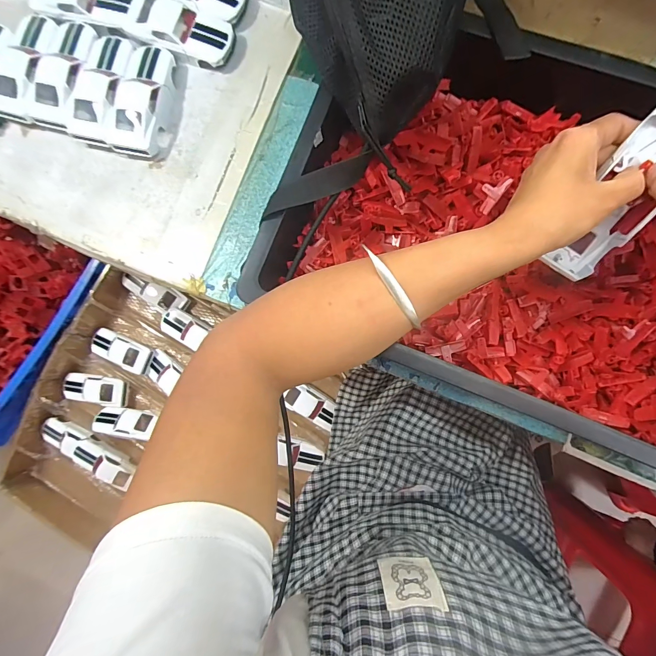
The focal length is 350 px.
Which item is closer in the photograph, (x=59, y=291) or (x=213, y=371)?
(x=213, y=371)

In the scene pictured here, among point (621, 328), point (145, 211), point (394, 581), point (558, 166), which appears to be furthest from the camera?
point (145, 211)

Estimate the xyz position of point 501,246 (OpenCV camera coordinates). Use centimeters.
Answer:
(12.4, -5.7, 24.8)

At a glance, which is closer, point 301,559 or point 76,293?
point 301,559

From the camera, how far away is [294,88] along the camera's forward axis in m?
0.443

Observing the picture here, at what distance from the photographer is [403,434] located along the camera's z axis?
1.415 feet

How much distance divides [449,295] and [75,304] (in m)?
0.672

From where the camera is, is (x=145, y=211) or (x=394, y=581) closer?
(x=394, y=581)

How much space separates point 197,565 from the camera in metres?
0.140

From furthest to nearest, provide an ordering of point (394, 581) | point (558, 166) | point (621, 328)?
point (621, 328) → point (558, 166) → point (394, 581)

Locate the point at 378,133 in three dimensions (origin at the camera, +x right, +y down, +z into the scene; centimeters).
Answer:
(4.4, -16.4, 31.0)

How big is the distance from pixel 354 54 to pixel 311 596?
15.68 inches

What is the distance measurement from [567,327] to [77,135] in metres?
0.597

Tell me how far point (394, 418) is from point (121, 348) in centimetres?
52.5

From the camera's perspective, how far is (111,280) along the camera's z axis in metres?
0.689

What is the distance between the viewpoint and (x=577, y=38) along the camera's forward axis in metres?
0.392

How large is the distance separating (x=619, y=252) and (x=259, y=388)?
356mm

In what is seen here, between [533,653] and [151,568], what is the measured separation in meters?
0.215

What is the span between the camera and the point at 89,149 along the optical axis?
46.7 centimetres

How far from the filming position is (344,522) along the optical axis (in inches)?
16.54

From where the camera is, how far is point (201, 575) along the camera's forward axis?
0.138 meters

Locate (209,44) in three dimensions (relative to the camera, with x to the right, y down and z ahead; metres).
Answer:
(-0.135, -0.327, 0.443)

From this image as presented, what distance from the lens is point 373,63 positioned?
0.285 m
